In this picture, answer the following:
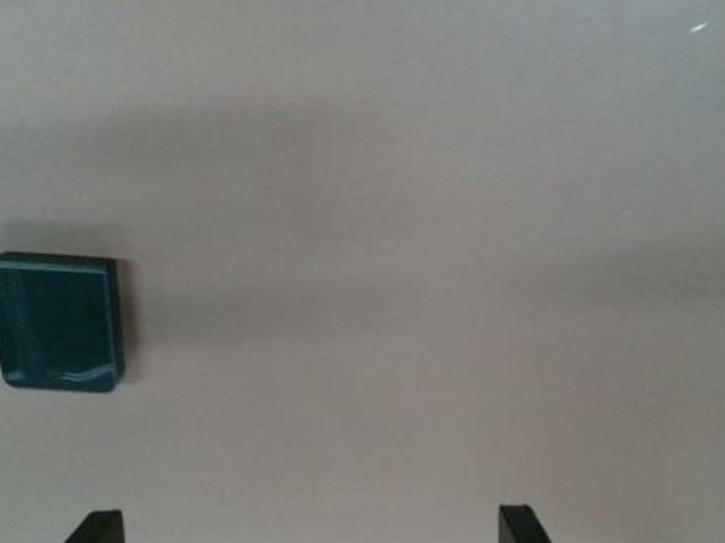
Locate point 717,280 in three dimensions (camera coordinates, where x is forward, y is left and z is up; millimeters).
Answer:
(362, -202, -5)

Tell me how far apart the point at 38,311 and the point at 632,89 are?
0.346m

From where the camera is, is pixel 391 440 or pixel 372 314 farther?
pixel 391 440

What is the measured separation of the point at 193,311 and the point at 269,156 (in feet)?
0.346

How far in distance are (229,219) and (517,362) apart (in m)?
0.190

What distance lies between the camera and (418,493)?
420 millimetres

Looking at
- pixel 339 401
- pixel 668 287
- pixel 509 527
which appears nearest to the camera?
pixel 509 527

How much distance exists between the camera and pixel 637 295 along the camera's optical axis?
36.6 centimetres

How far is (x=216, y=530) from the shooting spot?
437mm

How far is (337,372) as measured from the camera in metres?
0.390

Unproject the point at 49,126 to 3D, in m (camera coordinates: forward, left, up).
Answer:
(0.341, 0.169, 0.078)

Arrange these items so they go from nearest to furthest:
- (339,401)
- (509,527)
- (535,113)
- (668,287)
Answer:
(509,527) < (535,113) < (668,287) < (339,401)

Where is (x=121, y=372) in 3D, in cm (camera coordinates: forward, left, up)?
(38.5, 14.8, -6.2)

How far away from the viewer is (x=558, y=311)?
37.2 cm

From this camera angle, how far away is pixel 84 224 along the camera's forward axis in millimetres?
360

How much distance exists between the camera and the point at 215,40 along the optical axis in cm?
32.5

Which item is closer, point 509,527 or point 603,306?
point 509,527

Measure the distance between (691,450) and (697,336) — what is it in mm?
81

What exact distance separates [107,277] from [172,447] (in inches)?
5.14

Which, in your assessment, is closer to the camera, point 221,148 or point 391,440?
point 221,148

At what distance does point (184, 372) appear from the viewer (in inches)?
15.49

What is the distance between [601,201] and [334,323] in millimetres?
165

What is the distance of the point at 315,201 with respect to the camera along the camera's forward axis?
353 mm
